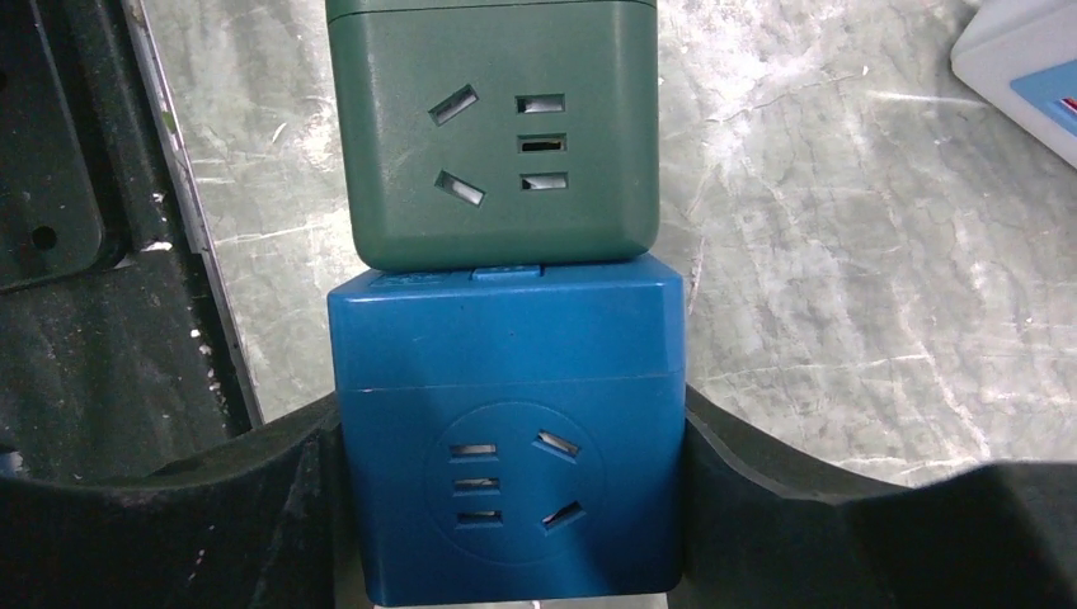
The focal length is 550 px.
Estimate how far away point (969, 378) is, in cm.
15.8
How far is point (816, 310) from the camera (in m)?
0.155
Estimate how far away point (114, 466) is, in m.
0.153
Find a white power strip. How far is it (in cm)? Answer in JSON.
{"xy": [1015, 50], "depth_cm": 13.0}
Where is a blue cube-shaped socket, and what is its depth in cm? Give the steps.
Position in the image: (509, 367)
Edges: (346, 442), (683, 422)
Apparent size = √((683 - 346)² + (442 - 422)²) = 338 px
Real size ≈ 5.7 cm
Distance = focal length × real size / apparent size = 550 × 5.7 / 338 = 9.3 cm
